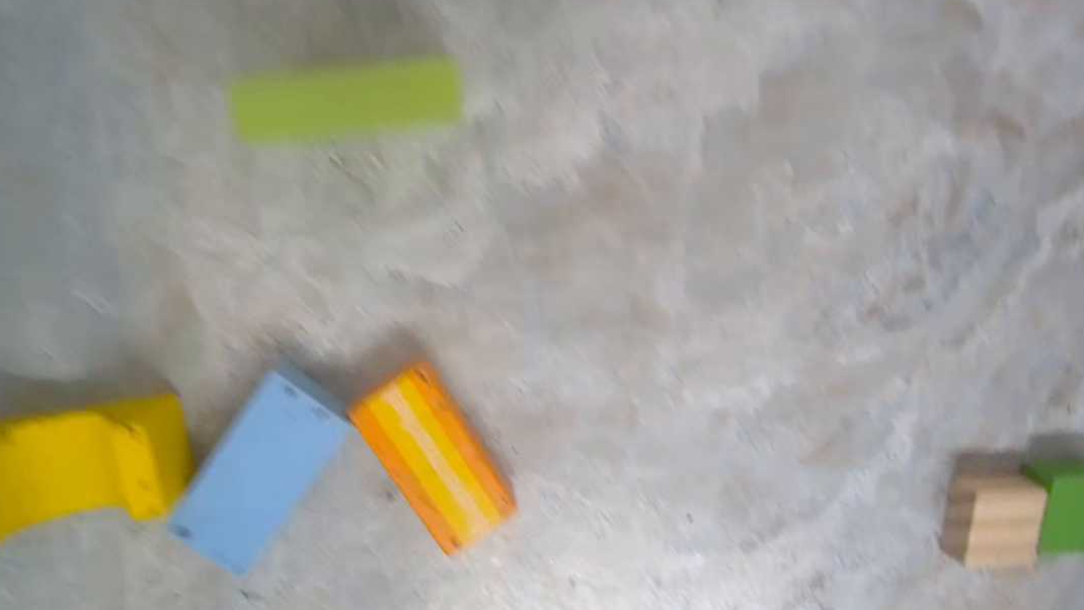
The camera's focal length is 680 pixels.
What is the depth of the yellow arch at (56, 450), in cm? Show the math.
Physical size: about 3.0 cm
Edges: (50, 414), (68, 515)
Apparent size = sqrt((68 - 50)^2 + (515 - 414)^2) = 103 px
Depth = focal length * physical size / apparent size = 680 * 3.0 / 103 = 19.8 cm
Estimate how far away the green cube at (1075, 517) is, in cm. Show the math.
Physical size: about 3.6 cm
Edges: (1069, 458), (1079, 554)
Apparent size = sqrt((1079 - 1069)^2 + (554 - 458)^2) = 97 px
Depth = focal length * physical size / apparent size = 680 * 3.6 / 97 = 25.2 cm
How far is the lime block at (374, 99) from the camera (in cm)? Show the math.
Physical size: about 6.0 cm
Edges: (229, 114), (462, 90)
Apparent size = sqrt((462 - 229)^2 + (114 - 90)^2) = 234 px
Depth = focal length * physical size / apparent size = 680 * 6.0 / 234 = 17.4 cm
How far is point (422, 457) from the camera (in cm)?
22.0
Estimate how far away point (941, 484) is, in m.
0.267
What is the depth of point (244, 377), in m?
0.222
